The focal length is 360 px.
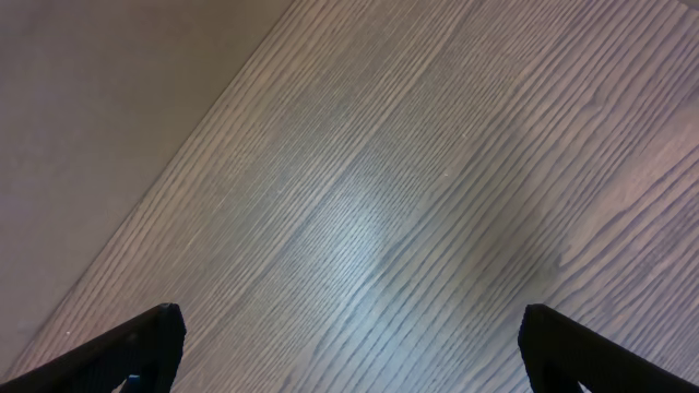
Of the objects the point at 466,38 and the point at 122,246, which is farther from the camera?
the point at 122,246

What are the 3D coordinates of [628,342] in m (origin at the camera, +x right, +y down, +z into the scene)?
(0.236, 0.123, 0.294)

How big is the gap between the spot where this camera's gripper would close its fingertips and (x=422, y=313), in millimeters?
255

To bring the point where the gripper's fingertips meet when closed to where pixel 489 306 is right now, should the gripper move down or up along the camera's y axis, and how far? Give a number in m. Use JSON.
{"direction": "down", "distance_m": 0.065}

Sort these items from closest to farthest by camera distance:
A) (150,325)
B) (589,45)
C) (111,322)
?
(150,325)
(589,45)
(111,322)

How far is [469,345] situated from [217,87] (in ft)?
1.194

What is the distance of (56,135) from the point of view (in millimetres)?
282

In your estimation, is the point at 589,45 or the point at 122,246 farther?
the point at 122,246

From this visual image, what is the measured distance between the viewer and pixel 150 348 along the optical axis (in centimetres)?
8.0

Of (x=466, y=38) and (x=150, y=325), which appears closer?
(x=150, y=325)

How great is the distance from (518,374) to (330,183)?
0.243 m

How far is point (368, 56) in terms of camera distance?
0.367 m

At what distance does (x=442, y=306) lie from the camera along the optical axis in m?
0.325

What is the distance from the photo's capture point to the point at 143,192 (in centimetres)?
40.1

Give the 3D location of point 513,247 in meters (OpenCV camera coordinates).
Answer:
(0.151, 0.047, 0.319)

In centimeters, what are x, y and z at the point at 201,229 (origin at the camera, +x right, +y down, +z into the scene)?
(-15.7, 3.8, 38.3)

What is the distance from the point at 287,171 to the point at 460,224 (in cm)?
18.0

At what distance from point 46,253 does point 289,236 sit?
9.55 inches

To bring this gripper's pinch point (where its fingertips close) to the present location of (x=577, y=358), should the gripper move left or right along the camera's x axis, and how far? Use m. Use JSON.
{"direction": "right", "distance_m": 0.047}

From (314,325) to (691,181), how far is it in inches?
14.03

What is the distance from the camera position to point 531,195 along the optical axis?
32.1cm

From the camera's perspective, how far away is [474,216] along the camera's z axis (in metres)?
0.329

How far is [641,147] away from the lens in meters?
0.308

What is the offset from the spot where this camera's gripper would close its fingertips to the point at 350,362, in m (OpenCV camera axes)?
(0.004, 0.125, 0.241)

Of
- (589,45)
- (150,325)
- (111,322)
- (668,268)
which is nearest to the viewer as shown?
(150,325)

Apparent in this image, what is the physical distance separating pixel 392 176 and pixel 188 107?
22.7 cm

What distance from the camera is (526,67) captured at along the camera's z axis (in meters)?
0.335
